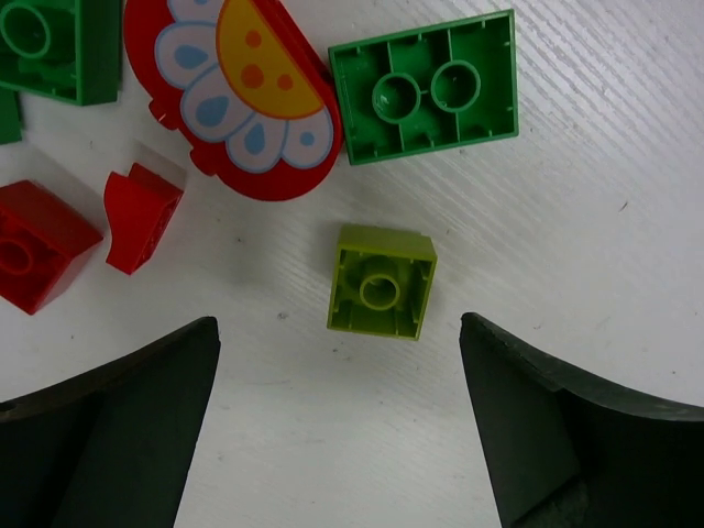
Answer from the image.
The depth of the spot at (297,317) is 172 millimeters.
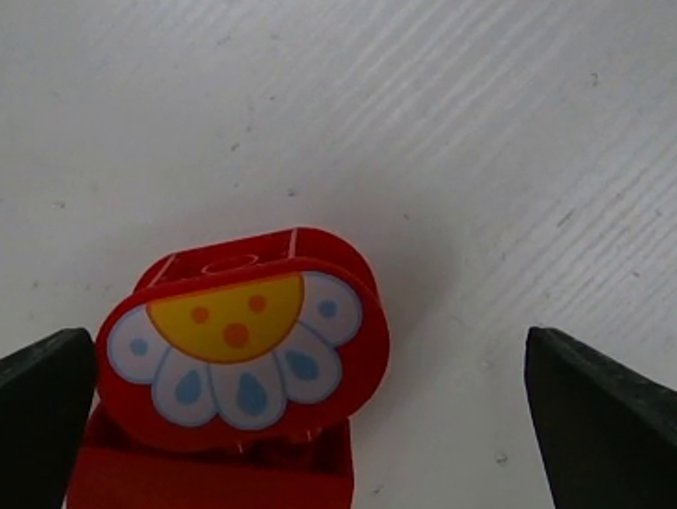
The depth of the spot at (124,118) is 169 millimeters.
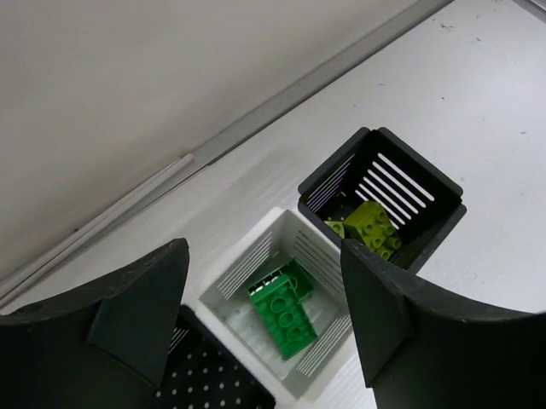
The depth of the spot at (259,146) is 341 millimeters.
